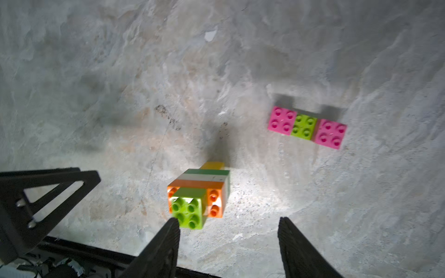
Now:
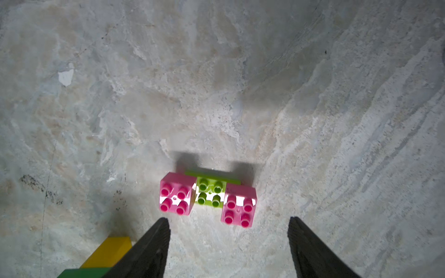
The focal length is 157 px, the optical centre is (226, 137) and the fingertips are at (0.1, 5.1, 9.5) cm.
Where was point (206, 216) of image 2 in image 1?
[291, 149]
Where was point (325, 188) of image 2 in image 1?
[398, 134]
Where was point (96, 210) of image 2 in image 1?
[204, 137]
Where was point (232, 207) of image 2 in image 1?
[327, 129]
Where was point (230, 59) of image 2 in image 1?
[331, 27]
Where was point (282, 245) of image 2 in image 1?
[353, 183]
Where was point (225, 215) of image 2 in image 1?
[320, 136]
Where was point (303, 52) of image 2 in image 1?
[389, 23]
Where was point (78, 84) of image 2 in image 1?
[217, 41]
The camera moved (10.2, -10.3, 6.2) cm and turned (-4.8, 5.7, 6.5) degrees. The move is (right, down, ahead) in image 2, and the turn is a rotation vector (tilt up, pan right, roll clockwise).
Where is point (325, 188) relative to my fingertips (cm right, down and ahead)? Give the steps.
Same point in image 1: (398, 134)
Lens distortion: small
Without the rotation = (398, 134) rotated by (4.8, -5.7, -6.5) degrees = (366, 105)
Disparity in y = 105 − 188 = -83 px
Pixels from centre = 105 − 137 = -32 px
Depth = (focal length × move down − pixels from centre × move ahead) / disparity = (157 × (-10.3) − (-32) × 6.2) / (-83) = (-1617.1 − (-198.4)) / (-83) = -1418.7 / (-83) = 17.1 cm
Right of the camera ≈ 10.9 cm
Down from the camera ≈ 5.3 cm
Offset = (right, down, depth) − fingertips = (10.9, 5.3, 17.1) − (0.1, 5.1, 9.5) = (10.8, 0.2, 7.6) cm
Between the fingers? no
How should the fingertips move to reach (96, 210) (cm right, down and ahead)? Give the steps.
Same point in image 1: (204, 137)
Lens distortion: small
Without the rotation = (204, 137) rotated by (4.8, -5.7, -6.5) degrees = (187, 127)
Disparity in x = 187 − 96 = 91 px
Pixels from centre = 187 − 226 = -39 px
Depth = (focal length × move right − pixels from centre × move ahead) / disparity = (157 × 10.2 − (-39) × 6.2) / 91 = (1601.4 − (-241.8)) / 91 = 1843.2 / 91 = 20.3 cm
Right of the camera ≈ -17.0 cm
Down from the camera ≈ 8.9 cm
Offset = (right, down, depth) − fingertips = (-17.0, 8.9, 20.3) − (0.1, 5.1, 9.5) = (-17.1, 3.8, 10.8) cm
Between the fingers? no
